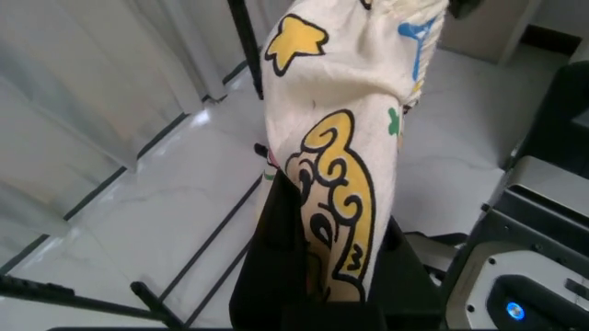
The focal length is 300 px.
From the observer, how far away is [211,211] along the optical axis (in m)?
1.23

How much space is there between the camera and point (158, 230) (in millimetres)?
1214

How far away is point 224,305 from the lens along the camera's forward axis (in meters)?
1.02

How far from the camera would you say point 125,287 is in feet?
3.65

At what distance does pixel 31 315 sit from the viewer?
43.48 inches

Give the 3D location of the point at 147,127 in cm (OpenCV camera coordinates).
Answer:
(-68.4, -17.9, 141.1)

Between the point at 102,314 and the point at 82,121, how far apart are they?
28.91 inches

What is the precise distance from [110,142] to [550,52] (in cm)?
208.3

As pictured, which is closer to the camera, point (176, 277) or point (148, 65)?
point (176, 277)

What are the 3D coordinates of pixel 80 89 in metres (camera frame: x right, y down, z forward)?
(-0.802, -0.286, 1.122)

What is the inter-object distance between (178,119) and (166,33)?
1.363 feet

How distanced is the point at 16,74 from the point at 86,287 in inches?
31.22

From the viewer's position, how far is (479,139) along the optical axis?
1229mm

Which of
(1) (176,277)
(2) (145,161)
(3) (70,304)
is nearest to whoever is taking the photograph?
(3) (70,304)

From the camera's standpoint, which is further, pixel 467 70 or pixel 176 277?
pixel 467 70

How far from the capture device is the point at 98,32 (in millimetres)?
1073

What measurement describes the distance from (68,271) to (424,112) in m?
1.64

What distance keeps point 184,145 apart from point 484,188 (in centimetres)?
129.8

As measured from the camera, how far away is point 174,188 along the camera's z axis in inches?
51.66

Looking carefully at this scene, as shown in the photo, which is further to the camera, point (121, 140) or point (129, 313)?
point (121, 140)

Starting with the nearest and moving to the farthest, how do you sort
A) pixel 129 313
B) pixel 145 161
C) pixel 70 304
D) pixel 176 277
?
1. pixel 70 304
2. pixel 129 313
3. pixel 176 277
4. pixel 145 161

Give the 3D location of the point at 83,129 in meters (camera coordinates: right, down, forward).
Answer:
(-0.825, -0.141, 1.169)

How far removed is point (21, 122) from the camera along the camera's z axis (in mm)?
1028
